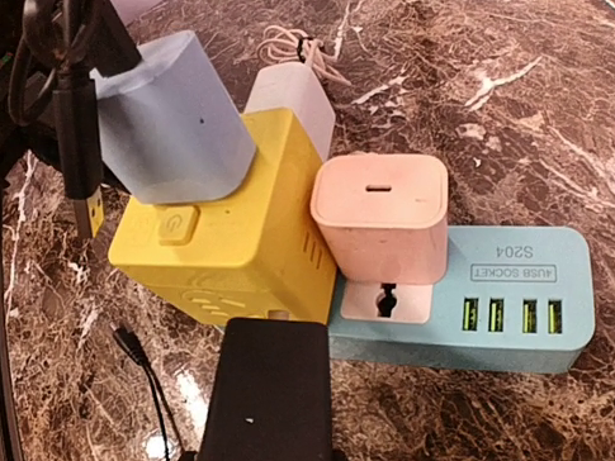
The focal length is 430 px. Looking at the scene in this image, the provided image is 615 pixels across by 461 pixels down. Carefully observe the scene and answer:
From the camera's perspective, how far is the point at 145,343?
22.1 cm

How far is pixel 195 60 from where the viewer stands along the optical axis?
0.104 metres

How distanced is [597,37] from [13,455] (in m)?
0.474

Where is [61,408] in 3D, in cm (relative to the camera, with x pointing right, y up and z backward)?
(-14.4, -10.6, -21.4)

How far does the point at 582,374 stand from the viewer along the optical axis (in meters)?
0.144

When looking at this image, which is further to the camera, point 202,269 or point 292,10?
point 292,10

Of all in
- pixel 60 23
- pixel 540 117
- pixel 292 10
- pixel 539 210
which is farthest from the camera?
pixel 292 10

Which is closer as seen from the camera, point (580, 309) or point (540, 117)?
point (580, 309)

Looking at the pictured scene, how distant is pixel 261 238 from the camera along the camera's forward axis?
0.117 metres

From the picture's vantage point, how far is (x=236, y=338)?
0.317 ft

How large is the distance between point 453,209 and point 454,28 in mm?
158

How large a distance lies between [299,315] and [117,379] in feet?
0.451

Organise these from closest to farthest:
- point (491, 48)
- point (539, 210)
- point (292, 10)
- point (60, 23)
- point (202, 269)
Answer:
point (60, 23), point (202, 269), point (539, 210), point (491, 48), point (292, 10)

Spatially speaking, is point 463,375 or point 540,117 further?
point 540,117

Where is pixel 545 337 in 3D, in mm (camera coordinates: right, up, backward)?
(82, -35, -130)

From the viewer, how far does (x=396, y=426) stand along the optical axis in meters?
0.160

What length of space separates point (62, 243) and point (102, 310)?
90 mm

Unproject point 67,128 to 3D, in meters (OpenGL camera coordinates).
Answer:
(-0.055, 0.025, -0.089)

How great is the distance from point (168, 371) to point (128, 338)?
0.037 metres

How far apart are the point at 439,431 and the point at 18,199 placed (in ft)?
1.374

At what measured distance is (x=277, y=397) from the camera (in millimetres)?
84

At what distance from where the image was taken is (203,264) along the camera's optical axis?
0.118 metres

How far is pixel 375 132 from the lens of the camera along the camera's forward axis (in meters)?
0.249
